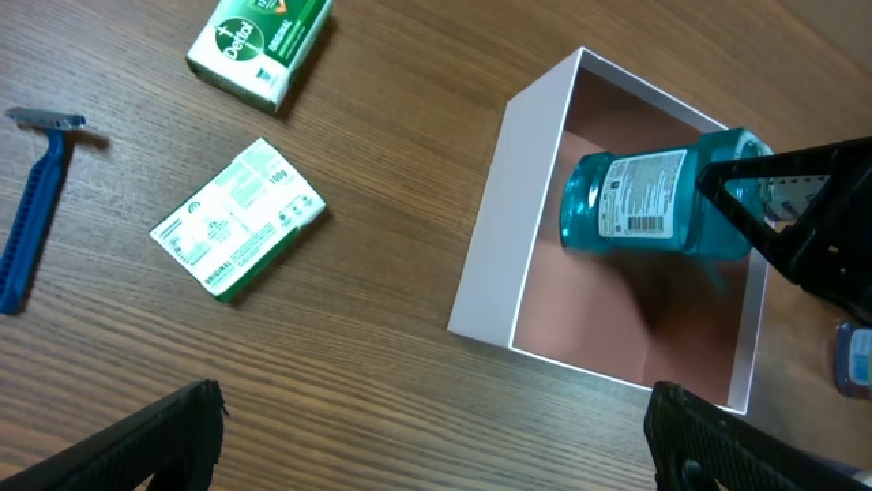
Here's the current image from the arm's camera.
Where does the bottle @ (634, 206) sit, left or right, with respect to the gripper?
Right
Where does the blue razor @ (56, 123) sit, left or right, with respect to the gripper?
Left
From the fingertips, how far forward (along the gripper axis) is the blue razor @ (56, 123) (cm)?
17.2 centimetres
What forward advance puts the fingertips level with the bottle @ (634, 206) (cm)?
19.6 centimetres
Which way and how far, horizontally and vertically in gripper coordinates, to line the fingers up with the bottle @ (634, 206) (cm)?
12.8 centimetres right, 3.0 centimetres down
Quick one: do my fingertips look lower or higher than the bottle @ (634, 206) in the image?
Lower
